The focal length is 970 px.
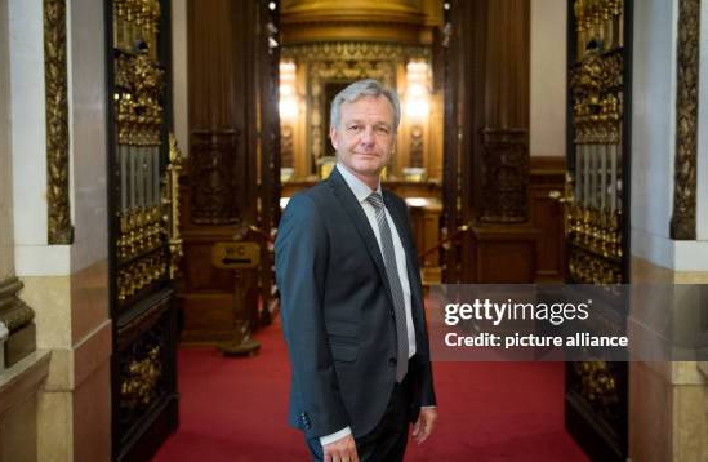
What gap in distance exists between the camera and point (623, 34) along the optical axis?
165 inches

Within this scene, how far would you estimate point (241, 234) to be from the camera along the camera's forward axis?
7.76 meters

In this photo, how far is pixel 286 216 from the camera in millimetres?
2476

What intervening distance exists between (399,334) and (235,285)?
210 inches

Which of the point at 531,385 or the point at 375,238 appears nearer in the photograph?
the point at 375,238

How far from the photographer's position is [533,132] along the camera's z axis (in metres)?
8.79

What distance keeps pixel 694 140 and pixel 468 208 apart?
4628 millimetres

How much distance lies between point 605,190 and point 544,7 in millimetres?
4487

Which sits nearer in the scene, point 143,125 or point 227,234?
point 143,125

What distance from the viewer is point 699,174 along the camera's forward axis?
3552mm

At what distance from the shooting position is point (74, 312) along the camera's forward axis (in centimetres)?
351

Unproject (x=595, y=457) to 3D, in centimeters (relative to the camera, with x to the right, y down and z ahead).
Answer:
(117, 110, 469)

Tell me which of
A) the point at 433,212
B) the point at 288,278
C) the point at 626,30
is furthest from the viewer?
the point at 433,212

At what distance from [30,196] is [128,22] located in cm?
141

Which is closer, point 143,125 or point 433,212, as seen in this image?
point 143,125

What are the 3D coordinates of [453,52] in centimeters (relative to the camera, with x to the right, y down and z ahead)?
(92, -166, 901)

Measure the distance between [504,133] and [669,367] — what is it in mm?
4193

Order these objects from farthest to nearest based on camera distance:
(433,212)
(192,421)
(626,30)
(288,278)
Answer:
(433,212)
(192,421)
(626,30)
(288,278)

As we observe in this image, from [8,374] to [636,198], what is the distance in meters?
2.53

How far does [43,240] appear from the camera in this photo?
3.45 m

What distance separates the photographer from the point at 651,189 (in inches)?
151

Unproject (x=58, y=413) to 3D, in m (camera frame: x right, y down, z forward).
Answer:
(-1.06, 0.66, 3.50)

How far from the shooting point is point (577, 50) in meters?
5.10
